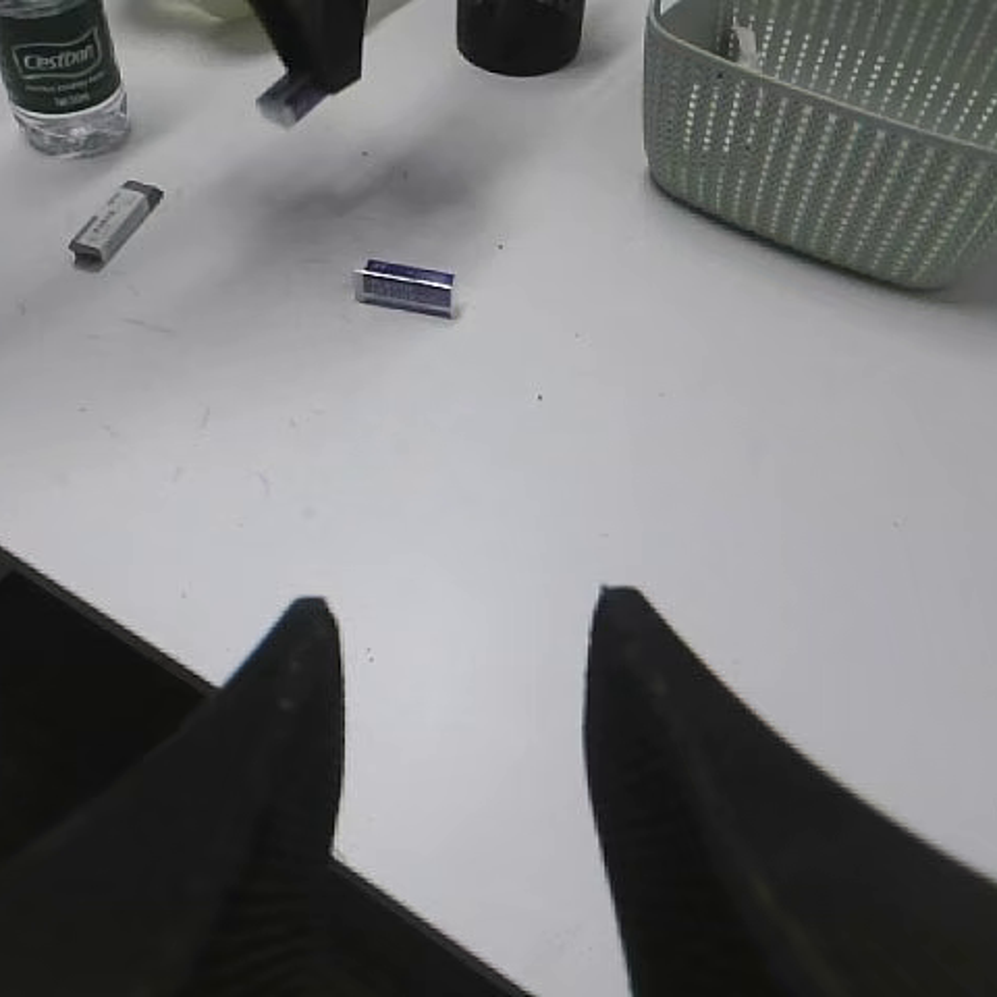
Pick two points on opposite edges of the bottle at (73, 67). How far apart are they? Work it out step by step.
Actual size ≈ 5.6 cm
Edge pixels: (7, 85), (116, 57)
Apparent size = √((116 - 7)² + (85 - 57)²) = 113 px
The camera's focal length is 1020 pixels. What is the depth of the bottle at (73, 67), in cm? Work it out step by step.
Distance = focal length · actual size / apparent size = 1020 · 5.6 / 113 = 50.5 cm
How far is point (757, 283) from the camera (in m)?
0.498
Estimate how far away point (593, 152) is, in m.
0.563
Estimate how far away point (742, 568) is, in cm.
39.3
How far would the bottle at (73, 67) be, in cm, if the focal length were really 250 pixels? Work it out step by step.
Distance = focal length · actual size / apparent size = 250 · 5.6 / 113 = 12.4 cm
